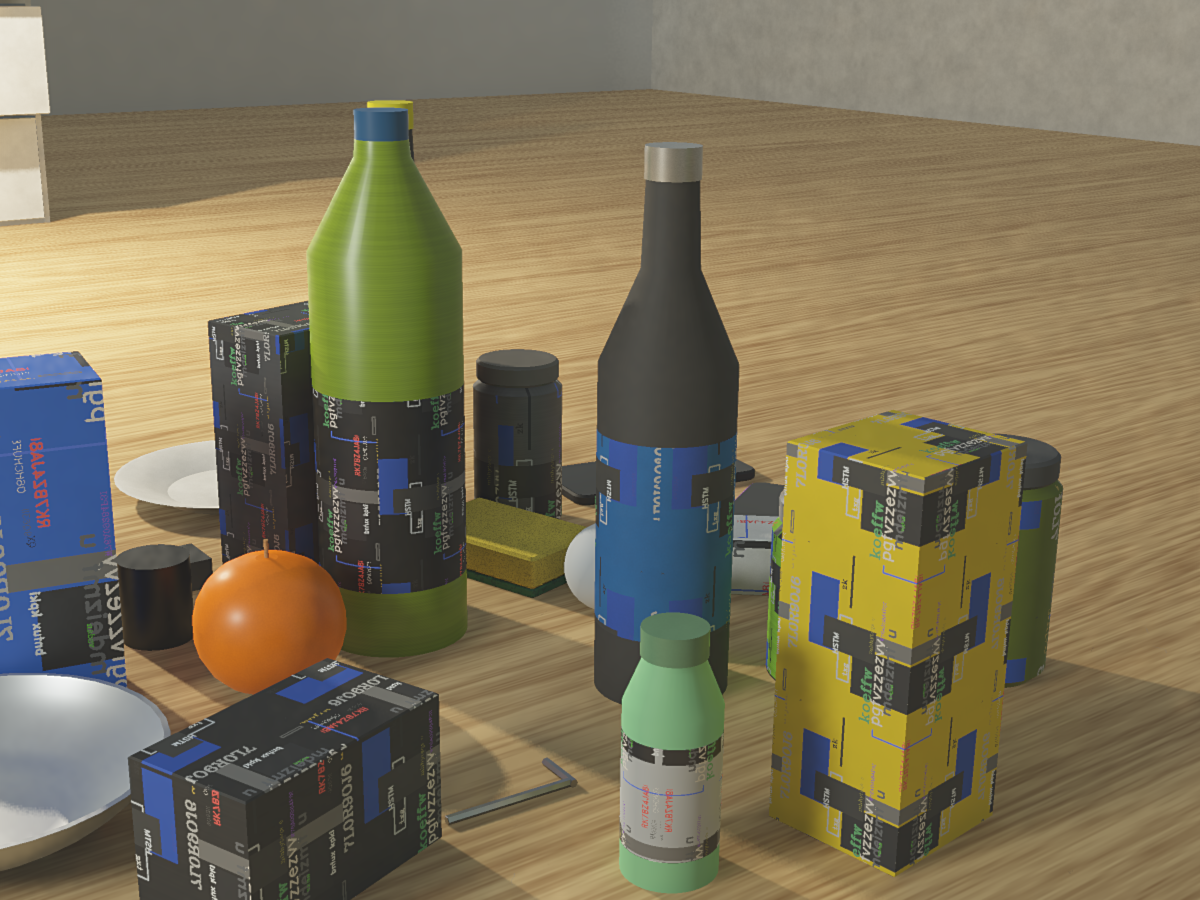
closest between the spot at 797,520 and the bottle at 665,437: the spot at 797,520
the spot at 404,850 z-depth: 71 centimetres
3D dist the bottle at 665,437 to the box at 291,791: 28 centimetres
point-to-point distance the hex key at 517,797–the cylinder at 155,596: 28 centimetres
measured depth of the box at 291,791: 64 centimetres
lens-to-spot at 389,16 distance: 471 centimetres
